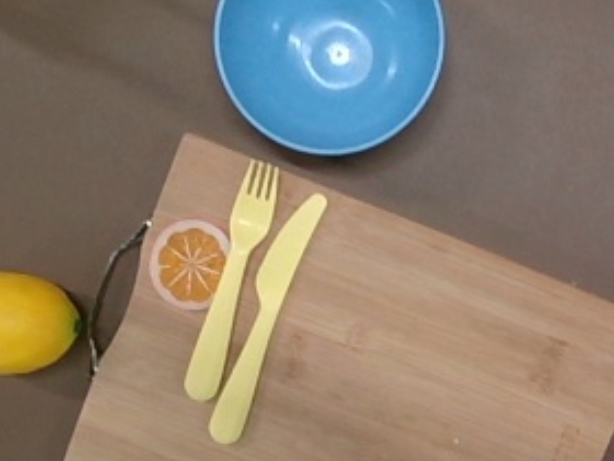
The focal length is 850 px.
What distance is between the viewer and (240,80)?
52.6cm

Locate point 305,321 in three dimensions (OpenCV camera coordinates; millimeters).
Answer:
(1, 59, 550)

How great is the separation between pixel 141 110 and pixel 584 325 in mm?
319

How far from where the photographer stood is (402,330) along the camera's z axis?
1.779 feet

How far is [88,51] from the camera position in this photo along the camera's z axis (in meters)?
0.580

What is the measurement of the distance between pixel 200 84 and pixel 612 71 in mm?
266

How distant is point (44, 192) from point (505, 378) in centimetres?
32.5

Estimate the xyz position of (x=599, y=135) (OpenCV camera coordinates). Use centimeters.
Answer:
(19.0, -6.2, 53.8)

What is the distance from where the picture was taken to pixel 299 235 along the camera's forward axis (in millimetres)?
547

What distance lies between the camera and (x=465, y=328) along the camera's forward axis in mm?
537

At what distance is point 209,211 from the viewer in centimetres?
55.7

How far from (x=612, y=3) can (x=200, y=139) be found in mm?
278

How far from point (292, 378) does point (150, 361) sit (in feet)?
0.307

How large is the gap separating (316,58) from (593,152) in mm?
187

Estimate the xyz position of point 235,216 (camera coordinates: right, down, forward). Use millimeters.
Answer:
(-43, -8, 551)

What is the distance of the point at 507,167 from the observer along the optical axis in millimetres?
546

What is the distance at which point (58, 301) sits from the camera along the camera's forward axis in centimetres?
55.6

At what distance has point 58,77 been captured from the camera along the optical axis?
0.583 meters
